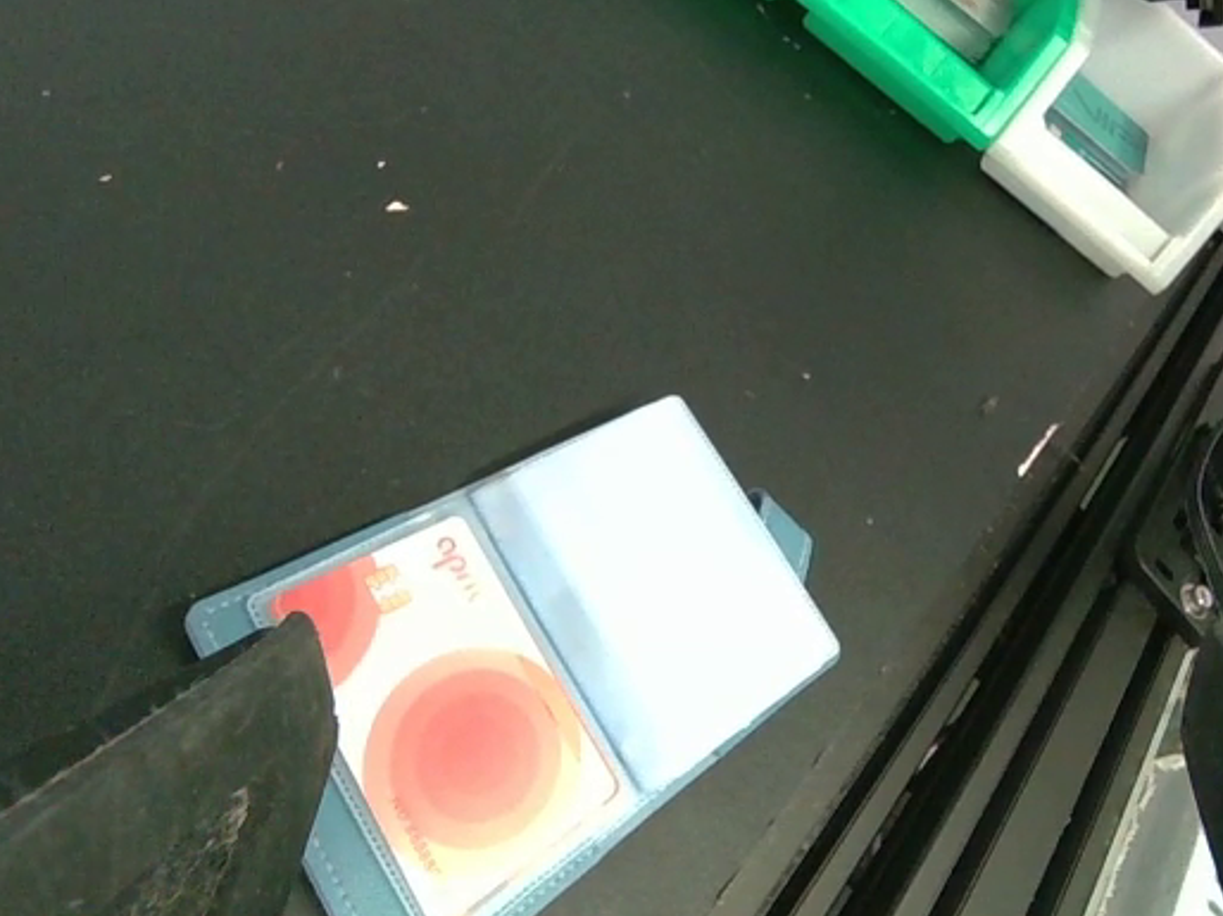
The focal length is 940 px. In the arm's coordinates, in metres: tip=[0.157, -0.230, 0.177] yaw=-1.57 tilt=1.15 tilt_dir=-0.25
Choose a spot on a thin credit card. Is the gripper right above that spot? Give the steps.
Thin credit card: at (474, 757)
Where the gripper would land: (404, 873)
Gap right in the image ≈ 0.011 m
Gap up in the image ≈ 0.026 m
Image right, in the arm's axes = (cos(yaw), sin(yaw)) = (cos(-1.57), sin(-1.57)) = (0.001, -1.000)
Image up, in the arm's axes = (-sin(yaw), cos(yaw)) = (1.000, 0.001)
Move = gap right * image right + gap up * image up = 0.011 * (0.001, -1.000) + 0.026 * (1.000, 0.001) = (0.026, -0.011) m
Target = tip + move = (0.157, -0.230) + (0.026, -0.011) = (0.183, -0.241) m
Length of the move = sqrt(0.026^2 + (-0.011)^2) = 0.028 m
Lined up (within 0.02 m)? 0.028 >= 0.02, so no
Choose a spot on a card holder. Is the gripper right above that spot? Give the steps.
Card holder: at (653, 588)
Where the gripper would land: (404, 873)
Gap right in the image ≈ 0.051 m
Gap up in the image ≈ 0.076 m
Image right, in the arm's axes = (cos(yaw), sin(yaw)) = (cos(-1.57), sin(-1.57)) = (0.001, -1.000)
Image up, in the arm's axes = (-sin(yaw), cos(yaw)) = (1.000, 0.001)
Move = gap right * image right + gap up * image up = 0.051 * (0.001, -1.000) + 0.076 * (1.000, 0.001) = (0.076, -0.051) m
Target = tip + move = (0.157, -0.230) + (0.076, -0.051) = (0.233, -0.281) m
Length of the move = sqrt(0.076^2 + (-0.051)^2) = 0.092 m
Lined up (within 0.02 m)? 0.092 >= 0.02, so no
